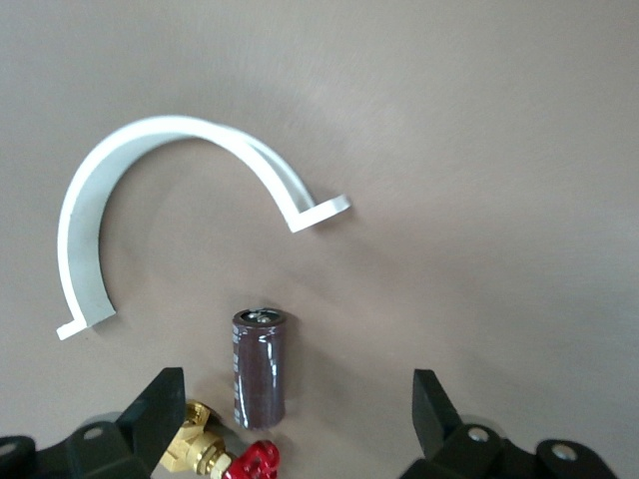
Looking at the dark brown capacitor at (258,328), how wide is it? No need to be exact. 0.03 m
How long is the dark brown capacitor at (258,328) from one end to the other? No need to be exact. 0.07 m
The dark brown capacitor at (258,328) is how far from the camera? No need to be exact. 0.21 m
